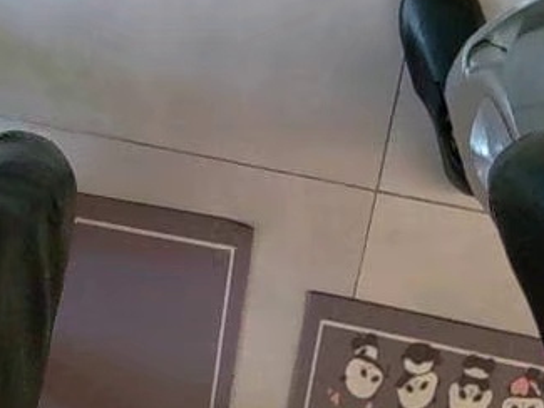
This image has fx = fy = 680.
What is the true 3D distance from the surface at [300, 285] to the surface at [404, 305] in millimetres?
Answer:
100 mm
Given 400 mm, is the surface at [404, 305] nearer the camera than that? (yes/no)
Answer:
no
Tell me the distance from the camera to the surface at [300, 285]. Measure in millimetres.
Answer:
675 mm
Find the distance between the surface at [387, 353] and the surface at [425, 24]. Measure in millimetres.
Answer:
323 mm
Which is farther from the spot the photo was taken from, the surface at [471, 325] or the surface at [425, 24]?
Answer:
the surface at [471, 325]
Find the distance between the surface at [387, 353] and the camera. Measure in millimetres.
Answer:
687 mm
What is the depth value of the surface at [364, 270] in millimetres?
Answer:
664 mm
